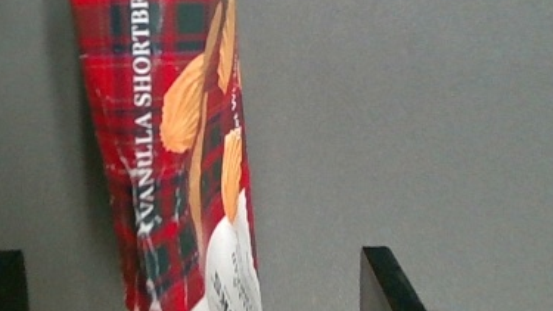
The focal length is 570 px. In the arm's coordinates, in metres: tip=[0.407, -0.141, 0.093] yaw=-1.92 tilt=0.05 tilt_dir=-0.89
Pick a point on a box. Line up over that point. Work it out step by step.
Box: at (174, 152)
Where the gripper would land: (189, 254)
Gap right in the picture ≈ -0.002 m
Gap up in the picture ≈ 0.033 m
Picture right, in the arm's axes = (cos(yaw), sin(yaw)) = (cos(-1.92), sin(-1.92)) = (-0.342, -0.940)
Picture up, in the arm's axes = (-sin(yaw), cos(yaw)) = (0.940, -0.342)
Move = gap right × picture right + gap up × picture up = -0.002 × (-0.342, -0.940) + 0.033 × (0.940, -0.342) = (0.032, -0.009) m
New position = tip + move = (0.407, -0.141) + (0.032, -0.009) = (0.439, -0.150) m
Length of the move = √(0.032² + (-0.009)²) = 0.033 m
Already lined up (within 0.02 m)? 0.033 ≥ 0.02, so no
